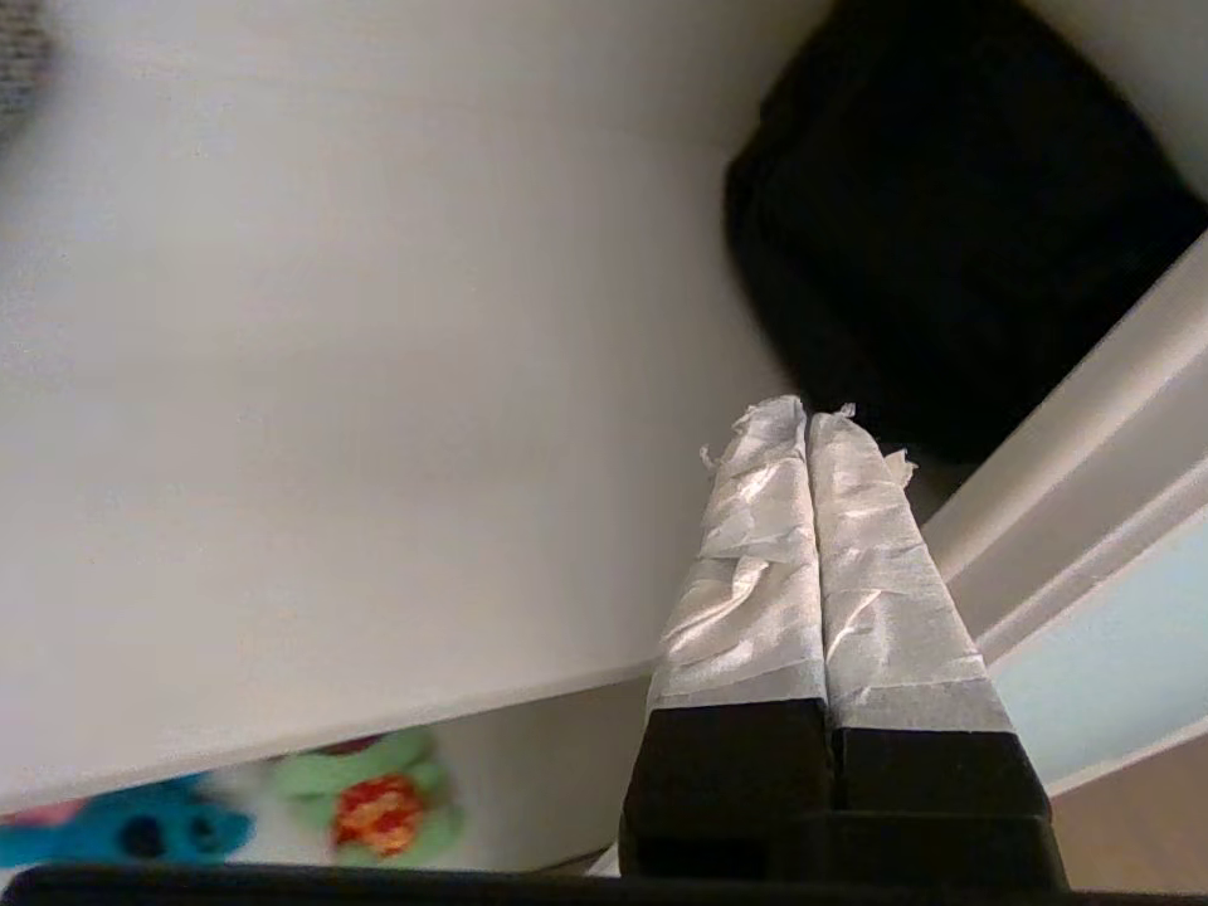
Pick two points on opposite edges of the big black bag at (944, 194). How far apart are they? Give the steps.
Physical size: about 28.3 cm
Endpoints: (780, 365), (1080, 53)
Size in pixels = sqrt((1080 - 780)^2 + (365 - 53)^2) = 433 px
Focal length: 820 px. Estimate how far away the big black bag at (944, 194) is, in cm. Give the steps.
Distance from the camera = focal length * physical size / size in pixels = 820 * 28.3 / 433 = 53.6 cm
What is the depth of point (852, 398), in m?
0.556
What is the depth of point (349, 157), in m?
0.616
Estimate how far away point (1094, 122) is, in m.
0.510
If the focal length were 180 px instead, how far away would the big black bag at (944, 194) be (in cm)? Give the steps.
Distance from the camera = focal length * physical size / size in pixels = 180 * 28.3 / 433 = 11.8 cm
